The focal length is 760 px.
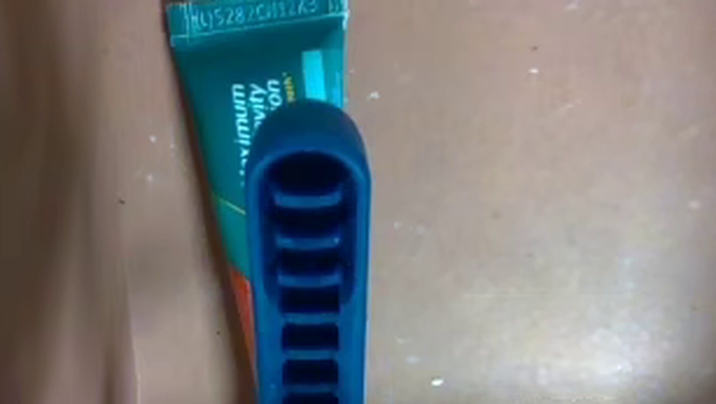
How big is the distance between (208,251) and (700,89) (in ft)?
0.365

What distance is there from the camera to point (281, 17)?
0.483 ft

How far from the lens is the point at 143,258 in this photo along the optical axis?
6.45 inches

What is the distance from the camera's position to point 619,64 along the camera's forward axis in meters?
0.163

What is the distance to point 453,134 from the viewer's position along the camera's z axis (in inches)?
6.43

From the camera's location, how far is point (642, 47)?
0.162 metres

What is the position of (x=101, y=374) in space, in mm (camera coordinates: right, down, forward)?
(-48, 32, 138)

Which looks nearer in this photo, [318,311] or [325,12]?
[318,311]

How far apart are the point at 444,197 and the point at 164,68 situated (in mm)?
65

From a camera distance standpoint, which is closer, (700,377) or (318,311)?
(318,311)

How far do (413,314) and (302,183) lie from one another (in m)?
0.111

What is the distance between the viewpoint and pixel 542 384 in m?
0.180

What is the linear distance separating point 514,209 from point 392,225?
0.027 meters

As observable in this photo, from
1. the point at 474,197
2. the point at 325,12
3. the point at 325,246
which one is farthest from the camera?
the point at 474,197

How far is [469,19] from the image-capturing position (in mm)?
157

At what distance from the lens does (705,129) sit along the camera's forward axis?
0.168 m

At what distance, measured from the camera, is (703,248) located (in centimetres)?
17.5

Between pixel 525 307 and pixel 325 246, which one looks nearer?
pixel 325 246

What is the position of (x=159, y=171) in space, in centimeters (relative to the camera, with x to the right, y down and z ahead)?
(-4.2, -0.6, 15.9)

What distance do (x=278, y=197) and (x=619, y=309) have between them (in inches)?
5.22

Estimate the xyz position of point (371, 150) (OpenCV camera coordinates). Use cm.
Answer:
(0.3, -1.1, 16.2)

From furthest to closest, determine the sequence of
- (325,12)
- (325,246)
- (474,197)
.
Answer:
(474,197)
(325,12)
(325,246)

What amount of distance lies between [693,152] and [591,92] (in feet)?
0.091
